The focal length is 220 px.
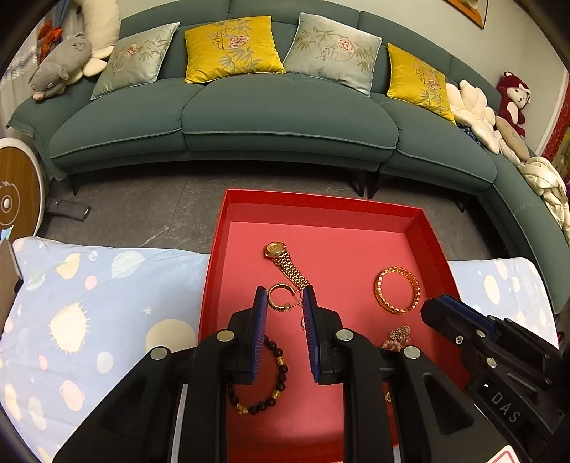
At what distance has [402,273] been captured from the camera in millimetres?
233

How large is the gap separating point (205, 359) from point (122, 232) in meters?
0.841

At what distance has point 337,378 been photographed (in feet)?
0.214

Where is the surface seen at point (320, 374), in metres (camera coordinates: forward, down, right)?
(0.065, 0.046, 0.011)

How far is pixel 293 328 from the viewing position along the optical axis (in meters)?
0.188

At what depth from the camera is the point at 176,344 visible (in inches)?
6.36

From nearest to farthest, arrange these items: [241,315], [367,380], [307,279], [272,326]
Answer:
[367,380], [241,315], [272,326], [307,279]

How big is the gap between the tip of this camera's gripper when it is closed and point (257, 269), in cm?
9.3

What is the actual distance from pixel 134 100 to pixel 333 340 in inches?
35.69

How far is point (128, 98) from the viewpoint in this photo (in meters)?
0.540

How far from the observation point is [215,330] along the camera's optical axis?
17.1 cm

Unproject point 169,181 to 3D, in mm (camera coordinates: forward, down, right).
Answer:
(839, -250, -509)

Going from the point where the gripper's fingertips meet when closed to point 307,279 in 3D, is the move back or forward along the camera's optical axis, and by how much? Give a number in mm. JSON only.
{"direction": "forward", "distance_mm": 89}

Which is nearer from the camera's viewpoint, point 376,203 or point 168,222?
point 376,203

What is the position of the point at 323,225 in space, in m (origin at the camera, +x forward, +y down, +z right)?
(0.259, -0.017, 0.044)

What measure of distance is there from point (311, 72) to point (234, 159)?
547mm

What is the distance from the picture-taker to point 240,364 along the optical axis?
6.9cm

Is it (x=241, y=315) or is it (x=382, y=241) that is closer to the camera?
(x=241, y=315)

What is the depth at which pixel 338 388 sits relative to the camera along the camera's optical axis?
15.6 centimetres

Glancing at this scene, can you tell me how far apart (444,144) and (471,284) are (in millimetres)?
683

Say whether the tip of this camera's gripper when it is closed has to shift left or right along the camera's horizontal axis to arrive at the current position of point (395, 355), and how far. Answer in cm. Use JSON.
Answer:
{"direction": "right", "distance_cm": 4.2}

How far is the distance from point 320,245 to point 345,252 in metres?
0.030

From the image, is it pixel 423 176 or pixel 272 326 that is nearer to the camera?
pixel 272 326

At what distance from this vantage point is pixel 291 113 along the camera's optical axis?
0.566 m

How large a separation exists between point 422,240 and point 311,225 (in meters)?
0.142

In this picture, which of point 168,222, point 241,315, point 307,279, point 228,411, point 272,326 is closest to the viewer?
point 241,315

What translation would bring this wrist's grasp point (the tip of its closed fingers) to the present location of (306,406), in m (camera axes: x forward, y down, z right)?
(0.014, 0.104, 0.017)
